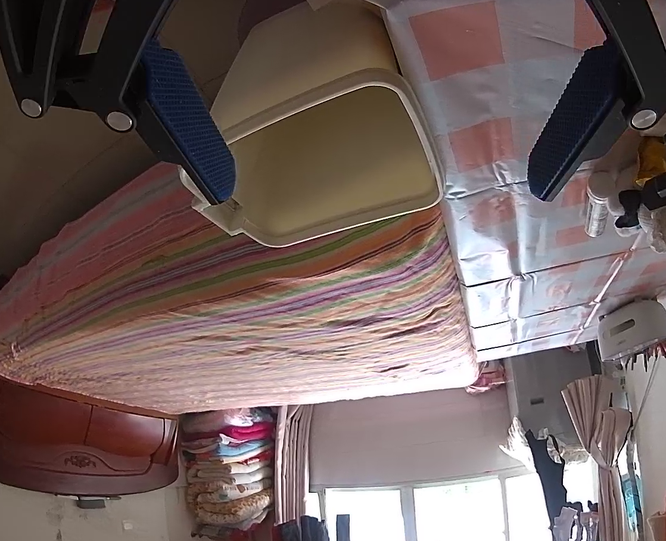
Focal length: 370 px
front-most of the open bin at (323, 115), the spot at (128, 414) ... open bin at (323, 115)
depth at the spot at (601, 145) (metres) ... 0.07
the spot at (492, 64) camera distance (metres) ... 0.22
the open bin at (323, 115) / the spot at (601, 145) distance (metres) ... 0.41
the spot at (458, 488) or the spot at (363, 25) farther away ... spot at (458, 488)
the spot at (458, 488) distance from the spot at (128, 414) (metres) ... 2.48
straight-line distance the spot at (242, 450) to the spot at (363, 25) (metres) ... 2.82
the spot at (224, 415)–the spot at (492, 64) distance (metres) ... 2.67
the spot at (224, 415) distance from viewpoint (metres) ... 2.43
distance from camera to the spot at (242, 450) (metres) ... 2.50
